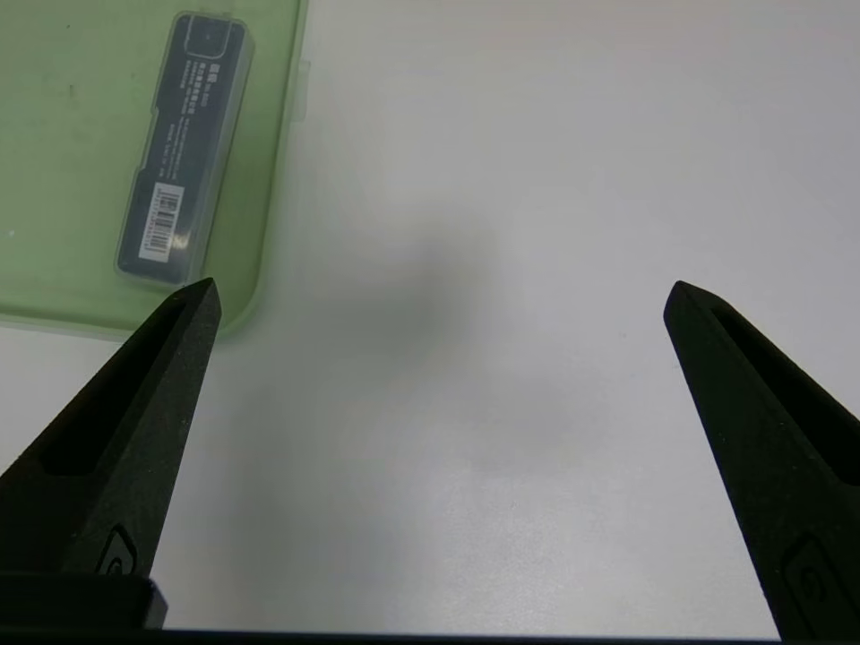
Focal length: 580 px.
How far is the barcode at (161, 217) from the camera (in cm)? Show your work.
Real span ≈ 3.4 cm
Edge pixels: (152, 260), (169, 184)
Span in pixels = √((169 - 152)² + (260 - 184)²) = 78 px
Depth = focal length × real span / span in pixels = 580 × 3.4 / 78 = 25.3 cm
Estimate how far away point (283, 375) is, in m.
0.26
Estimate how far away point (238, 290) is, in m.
0.27
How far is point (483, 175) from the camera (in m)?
0.27
